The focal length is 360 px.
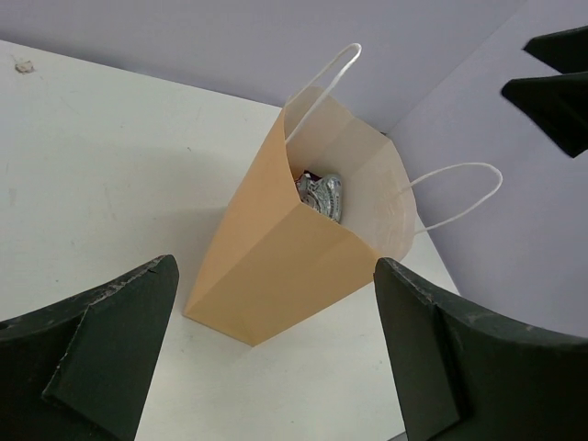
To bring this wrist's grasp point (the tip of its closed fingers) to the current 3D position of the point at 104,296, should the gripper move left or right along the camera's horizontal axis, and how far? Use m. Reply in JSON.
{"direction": "left", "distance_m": 0.044}

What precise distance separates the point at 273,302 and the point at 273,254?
8.5 centimetres

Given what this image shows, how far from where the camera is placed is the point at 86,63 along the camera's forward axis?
2.010 feet

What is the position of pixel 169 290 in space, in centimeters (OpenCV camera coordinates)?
(-4.6, 2.6, 14.2)

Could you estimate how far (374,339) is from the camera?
0.629 m

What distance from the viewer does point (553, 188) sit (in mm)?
744

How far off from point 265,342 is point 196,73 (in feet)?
1.755

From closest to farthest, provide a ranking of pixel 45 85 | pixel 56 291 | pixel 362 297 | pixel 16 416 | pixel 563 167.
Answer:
pixel 16 416, pixel 56 291, pixel 45 85, pixel 362 297, pixel 563 167

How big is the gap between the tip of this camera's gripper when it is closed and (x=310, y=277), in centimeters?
21.6

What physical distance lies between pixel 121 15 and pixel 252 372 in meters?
0.594

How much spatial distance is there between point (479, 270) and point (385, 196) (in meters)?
0.553

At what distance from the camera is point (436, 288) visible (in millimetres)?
104

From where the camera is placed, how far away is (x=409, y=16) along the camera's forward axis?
0.739 metres

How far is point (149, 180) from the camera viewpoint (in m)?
0.558

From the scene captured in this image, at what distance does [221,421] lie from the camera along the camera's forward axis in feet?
1.428

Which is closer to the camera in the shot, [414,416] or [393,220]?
[414,416]

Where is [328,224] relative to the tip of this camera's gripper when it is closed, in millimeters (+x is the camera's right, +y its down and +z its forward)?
(41, -16, 158)

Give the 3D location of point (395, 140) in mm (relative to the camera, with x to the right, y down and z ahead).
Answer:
(319, -247, 1058)

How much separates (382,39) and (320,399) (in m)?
0.716

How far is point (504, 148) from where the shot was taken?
0.819m

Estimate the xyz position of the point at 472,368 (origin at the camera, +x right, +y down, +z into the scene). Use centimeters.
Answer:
(3.6, 2.8, 7.0)

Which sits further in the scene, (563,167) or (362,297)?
(563,167)

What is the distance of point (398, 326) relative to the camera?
11.8 centimetres

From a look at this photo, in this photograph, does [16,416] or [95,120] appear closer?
[16,416]

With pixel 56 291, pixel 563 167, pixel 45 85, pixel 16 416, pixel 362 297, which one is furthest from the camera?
pixel 563 167

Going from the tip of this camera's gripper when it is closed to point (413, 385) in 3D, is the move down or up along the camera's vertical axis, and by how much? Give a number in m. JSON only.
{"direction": "down", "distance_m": 0.030}

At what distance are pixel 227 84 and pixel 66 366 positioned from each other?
765mm
